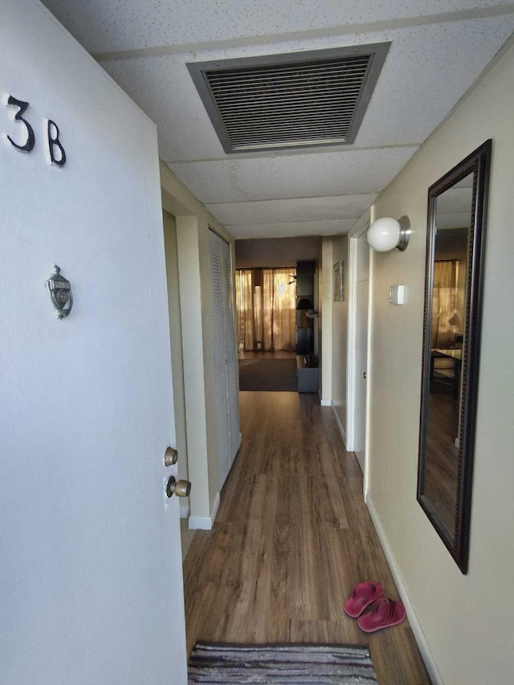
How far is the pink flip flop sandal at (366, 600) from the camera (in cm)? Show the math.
Endpoints: (345, 613), (378, 584)
Physical size: about 21.5 cm
Apparent size = sqrt((378 - 345)^2 + (613 - 584)^2) = 44 px
Focal length: about 320 px
Distance from the camera = focal length * physical size / apparent size = 320 * 21.5 / 44 = 156.4 cm
